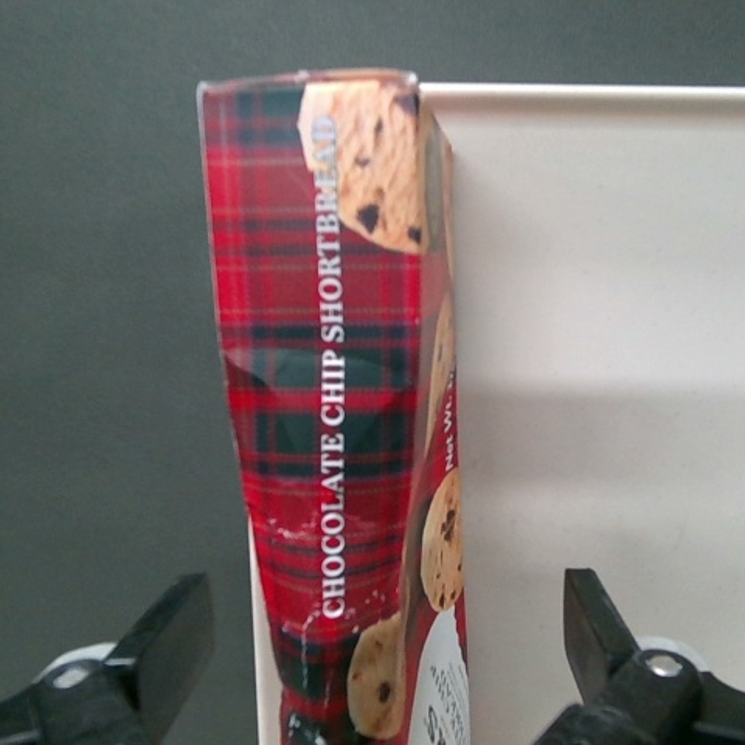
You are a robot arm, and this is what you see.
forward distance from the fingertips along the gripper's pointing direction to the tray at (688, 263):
39 millimeters
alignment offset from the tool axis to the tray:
94 millimeters right; 84 millimeters up
